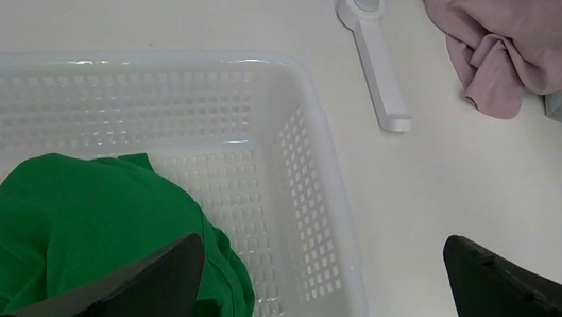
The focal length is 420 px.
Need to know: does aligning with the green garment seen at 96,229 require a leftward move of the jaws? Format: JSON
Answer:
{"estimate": true}
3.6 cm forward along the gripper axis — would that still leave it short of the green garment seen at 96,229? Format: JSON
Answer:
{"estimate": true}
